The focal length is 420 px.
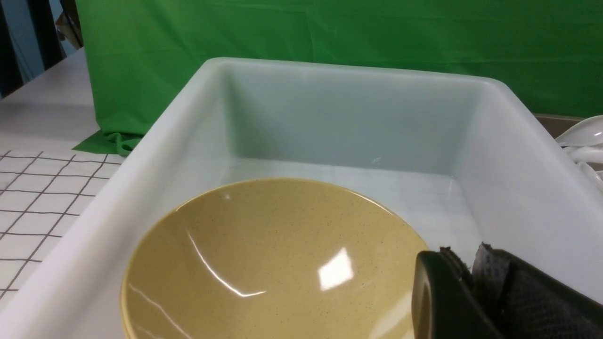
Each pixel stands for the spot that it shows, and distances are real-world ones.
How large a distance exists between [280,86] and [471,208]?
0.310 meters

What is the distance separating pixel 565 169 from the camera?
0.396 meters

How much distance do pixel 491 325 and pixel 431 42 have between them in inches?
22.49

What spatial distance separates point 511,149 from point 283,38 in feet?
1.076

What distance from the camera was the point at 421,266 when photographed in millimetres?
111

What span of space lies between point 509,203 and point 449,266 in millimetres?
422

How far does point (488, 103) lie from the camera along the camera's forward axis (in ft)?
1.845

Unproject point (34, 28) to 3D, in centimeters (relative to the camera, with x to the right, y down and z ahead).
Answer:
(-65.8, -35.7, 104.3)

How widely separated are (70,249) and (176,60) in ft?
1.324

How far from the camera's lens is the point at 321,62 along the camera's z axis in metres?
0.611

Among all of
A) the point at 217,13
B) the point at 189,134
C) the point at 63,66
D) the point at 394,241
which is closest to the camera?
the point at 394,241

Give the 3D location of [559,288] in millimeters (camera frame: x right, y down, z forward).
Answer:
(56, 25, 93)

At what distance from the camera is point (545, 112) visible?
64.6 centimetres

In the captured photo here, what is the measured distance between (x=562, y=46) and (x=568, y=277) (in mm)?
375

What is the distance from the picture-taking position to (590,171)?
54.1 centimetres

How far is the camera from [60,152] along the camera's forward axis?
646 millimetres

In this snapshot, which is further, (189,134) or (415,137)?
(415,137)

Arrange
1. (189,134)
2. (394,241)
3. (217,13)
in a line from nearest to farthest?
(394,241) → (189,134) → (217,13)

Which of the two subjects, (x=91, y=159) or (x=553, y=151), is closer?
(x=553, y=151)

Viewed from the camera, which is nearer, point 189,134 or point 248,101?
point 189,134

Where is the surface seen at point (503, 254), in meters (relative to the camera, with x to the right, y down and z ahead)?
(0.051, 0.020, 0.108)

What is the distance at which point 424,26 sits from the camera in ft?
1.907

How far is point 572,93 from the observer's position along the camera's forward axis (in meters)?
0.630
